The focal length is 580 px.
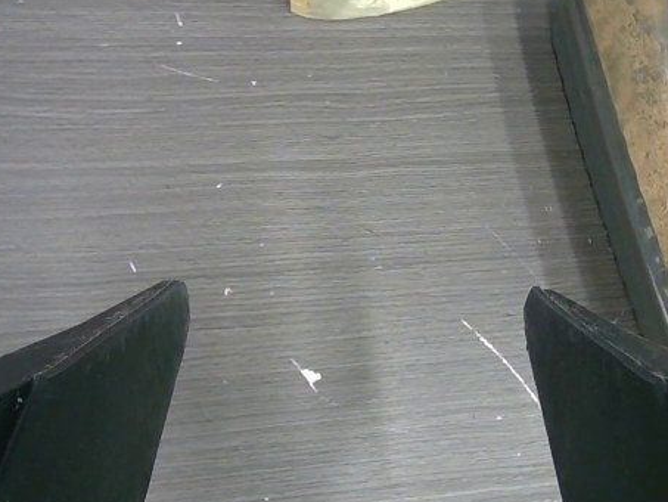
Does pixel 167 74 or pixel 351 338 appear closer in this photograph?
pixel 351 338

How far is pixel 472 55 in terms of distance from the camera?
0.384 metres

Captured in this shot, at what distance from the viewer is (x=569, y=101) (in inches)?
14.37

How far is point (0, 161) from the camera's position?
1.142 ft

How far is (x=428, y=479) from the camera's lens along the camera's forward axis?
0.324 m

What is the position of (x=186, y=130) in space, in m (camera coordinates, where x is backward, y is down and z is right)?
(-0.360, -0.075, -0.091)

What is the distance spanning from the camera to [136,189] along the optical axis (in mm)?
349

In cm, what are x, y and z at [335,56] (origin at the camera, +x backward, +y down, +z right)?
(-37.7, -12.8, 0.1)

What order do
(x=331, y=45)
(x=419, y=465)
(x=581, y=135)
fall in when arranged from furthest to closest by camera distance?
(x=331, y=45) → (x=581, y=135) → (x=419, y=465)

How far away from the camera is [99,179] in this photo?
34.9 cm

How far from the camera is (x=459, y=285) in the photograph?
1.146 ft

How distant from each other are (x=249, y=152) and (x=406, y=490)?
0.715 feet

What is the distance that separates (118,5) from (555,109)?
0.974ft

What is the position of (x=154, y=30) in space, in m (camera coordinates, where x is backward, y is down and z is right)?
(-0.373, -0.143, -0.116)

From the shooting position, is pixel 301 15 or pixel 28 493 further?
pixel 301 15

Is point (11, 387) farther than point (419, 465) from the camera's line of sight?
No

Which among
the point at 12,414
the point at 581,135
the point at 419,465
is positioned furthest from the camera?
the point at 581,135

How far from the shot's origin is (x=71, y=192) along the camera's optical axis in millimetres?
347

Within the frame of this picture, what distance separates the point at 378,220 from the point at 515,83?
0.138m

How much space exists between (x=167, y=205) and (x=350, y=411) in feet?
0.528

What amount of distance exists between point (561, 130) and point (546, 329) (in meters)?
0.285

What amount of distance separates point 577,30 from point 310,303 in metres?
0.224

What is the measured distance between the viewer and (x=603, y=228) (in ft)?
1.190
